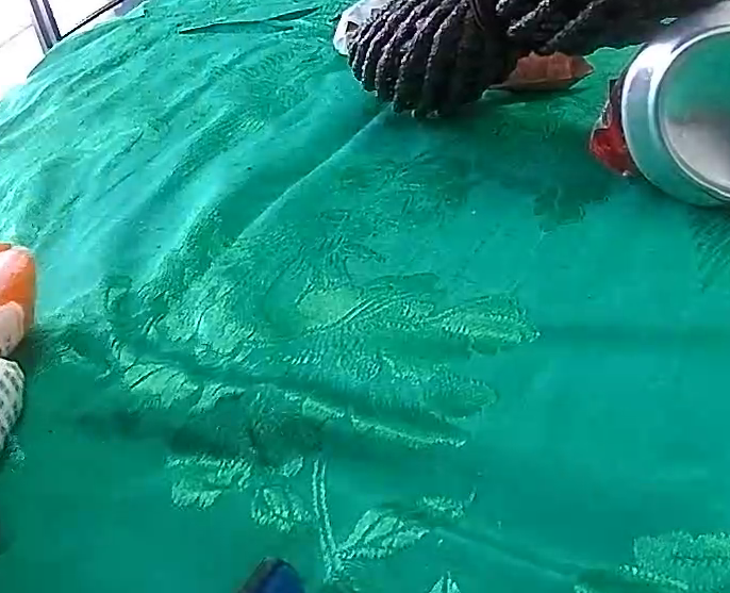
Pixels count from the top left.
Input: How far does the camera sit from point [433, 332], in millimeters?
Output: 149
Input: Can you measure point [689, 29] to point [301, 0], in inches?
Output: 10.9
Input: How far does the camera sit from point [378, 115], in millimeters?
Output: 235
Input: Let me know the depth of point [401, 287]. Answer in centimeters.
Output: 16.3
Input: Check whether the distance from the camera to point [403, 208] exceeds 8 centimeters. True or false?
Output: True.
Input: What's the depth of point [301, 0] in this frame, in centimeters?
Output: 36.5
